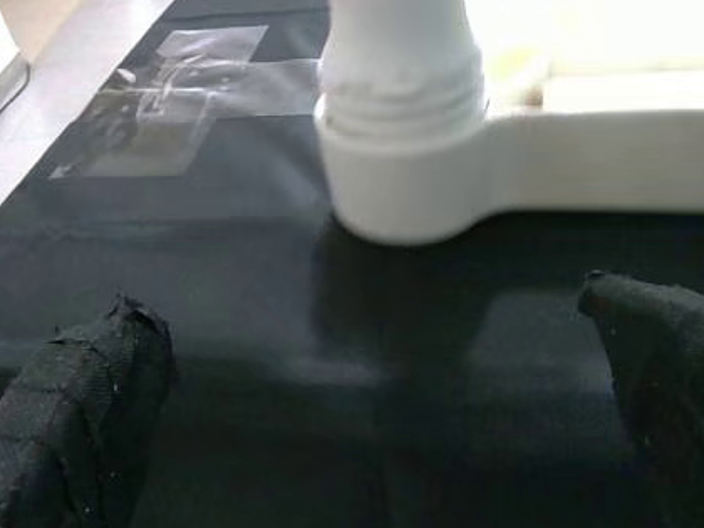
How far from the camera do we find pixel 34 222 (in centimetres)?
26.8

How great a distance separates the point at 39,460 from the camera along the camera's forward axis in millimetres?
63

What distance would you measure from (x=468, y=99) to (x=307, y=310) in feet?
0.278

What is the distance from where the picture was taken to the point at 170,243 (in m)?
0.249

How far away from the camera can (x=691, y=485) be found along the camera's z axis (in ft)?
0.255

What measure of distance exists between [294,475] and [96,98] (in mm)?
243

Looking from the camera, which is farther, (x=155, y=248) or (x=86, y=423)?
(x=155, y=248)

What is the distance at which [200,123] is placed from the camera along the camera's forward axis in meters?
0.322

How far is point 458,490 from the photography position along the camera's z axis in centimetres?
19.3

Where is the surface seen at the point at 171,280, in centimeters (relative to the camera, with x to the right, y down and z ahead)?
(-6.1, 0.6, 23.2)

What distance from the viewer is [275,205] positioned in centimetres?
26.2

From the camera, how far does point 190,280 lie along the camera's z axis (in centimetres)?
23.2

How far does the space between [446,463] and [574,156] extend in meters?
0.111

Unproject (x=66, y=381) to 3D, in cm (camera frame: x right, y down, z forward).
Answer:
(-3.1, 1.3, 7.3)

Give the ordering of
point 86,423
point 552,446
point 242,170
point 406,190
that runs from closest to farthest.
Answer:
point 86,423 → point 552,446 → point 406,190 → point 242,170

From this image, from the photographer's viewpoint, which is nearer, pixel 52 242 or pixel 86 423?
pixel 86 423

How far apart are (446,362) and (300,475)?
5.6cm

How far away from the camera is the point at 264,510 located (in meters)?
0.214

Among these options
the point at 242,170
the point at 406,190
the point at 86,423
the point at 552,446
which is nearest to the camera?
the point at 86,423

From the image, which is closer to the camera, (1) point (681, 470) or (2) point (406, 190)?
(1) point (681, 470)

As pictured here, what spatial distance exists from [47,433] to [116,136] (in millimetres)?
277

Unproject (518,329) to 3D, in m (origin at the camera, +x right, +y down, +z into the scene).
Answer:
(0.048, 0.019, 0.198)

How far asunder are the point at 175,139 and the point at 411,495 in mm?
194
